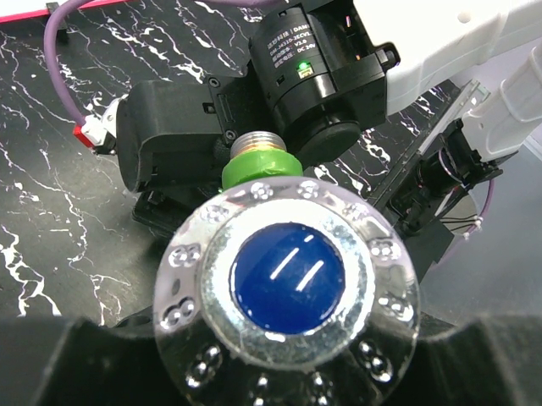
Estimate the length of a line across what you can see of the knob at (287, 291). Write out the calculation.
Real size ≈ 5.0 cm
Opposite edges: (155, 291), (417, 291)
Size in the image = 417 − 155 = 262 px
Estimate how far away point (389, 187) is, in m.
0.558
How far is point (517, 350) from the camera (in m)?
0.032
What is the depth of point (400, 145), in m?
0.600
